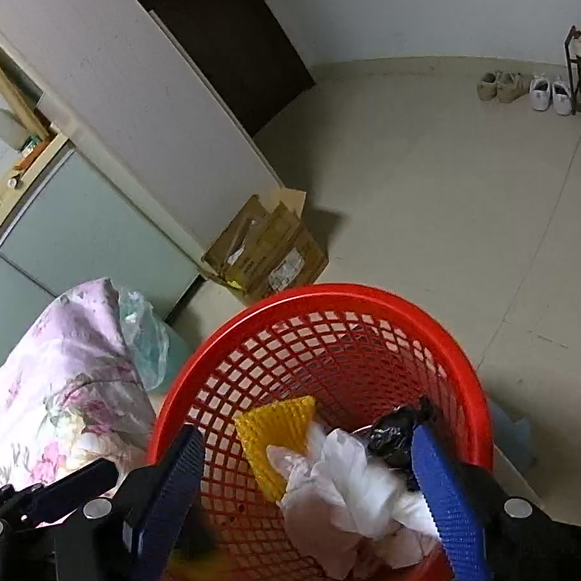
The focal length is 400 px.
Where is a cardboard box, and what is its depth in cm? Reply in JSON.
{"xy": [267, 253], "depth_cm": 104.3}
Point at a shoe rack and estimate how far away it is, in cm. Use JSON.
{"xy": [580, 68], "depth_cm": 88.7}
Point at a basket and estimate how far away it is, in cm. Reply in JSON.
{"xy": [356, 348], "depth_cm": 26.9}
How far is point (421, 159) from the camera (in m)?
1.26
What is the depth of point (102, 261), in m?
1.13
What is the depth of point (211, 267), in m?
1.11
